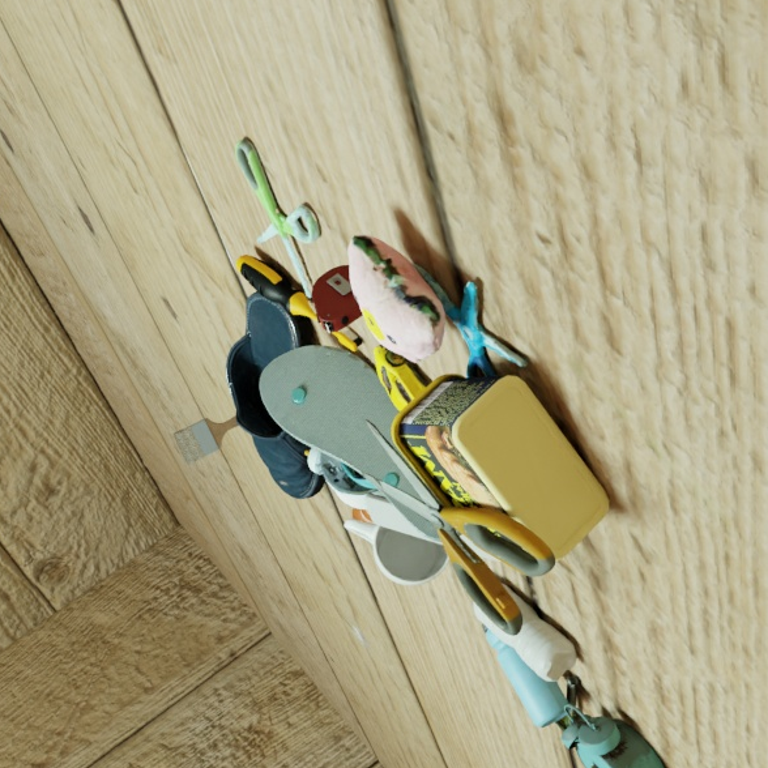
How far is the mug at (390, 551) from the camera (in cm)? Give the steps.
Opposite edges: (345, 527), (447, 559)
Actual size across the view ≈ 11.2 cm
Size in pixels = √((447 - 345)² + (559 - 527)²) = 107 px
Focal length ≈ 1200 px
Distance from the camera = focal length · actual size / size in pixels = 1200 · 11.2 / 107 = 125.6 cm
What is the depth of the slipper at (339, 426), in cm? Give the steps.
Opposite edges: (262, 370), (443, 499)
Actual size across the view ≈ 20.9 cm
Size in pixels = √((443 - 262)² + (499 - 370)²) = 222 px
Distance from the camera = focal length · actual size / size in pixels = 1200 · 20.9 / 222 = 113.0 cm
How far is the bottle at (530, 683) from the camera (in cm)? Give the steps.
Opposite edges: (488, 628), (546, 726)
Actual size across the view ≈ 11.5 cm
Size in pixels = √((546 - 488)² + (726 - 628)²) = 114 px
Distance from the camera = focal length · actual size / size in pixels = 1200 · 11.5 / 114 = 121.1 cm
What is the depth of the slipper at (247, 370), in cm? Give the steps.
Opposite edges: (267, 298), (280, 489)
Actual size across the view ≈ 20.5 cm
Size in pixels = √((280 - 267)² + (489 - 298)²) = 191 px
Distance from the camera = focal length · actual size / size in pixels = 1200 · 20.5 / 191 = 128.8 cm
